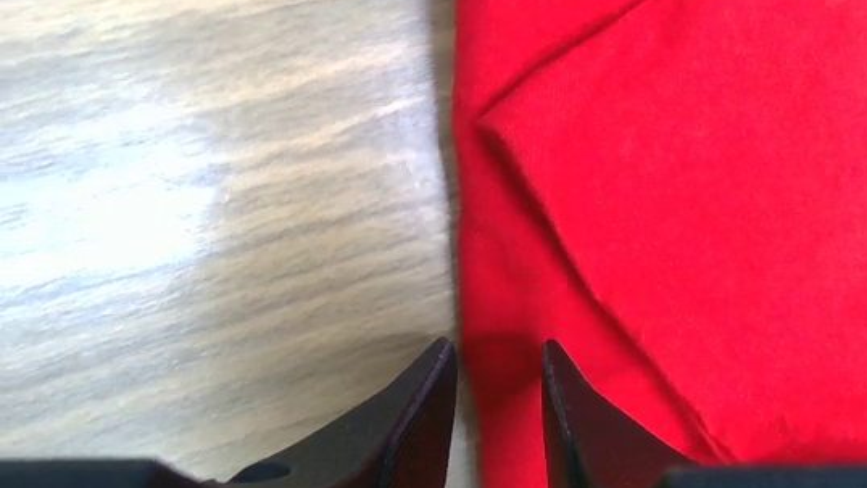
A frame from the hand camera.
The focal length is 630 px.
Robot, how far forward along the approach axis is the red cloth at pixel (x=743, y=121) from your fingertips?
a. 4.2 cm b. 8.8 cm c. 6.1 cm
a
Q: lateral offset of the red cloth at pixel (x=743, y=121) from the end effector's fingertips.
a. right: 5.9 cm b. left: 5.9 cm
a
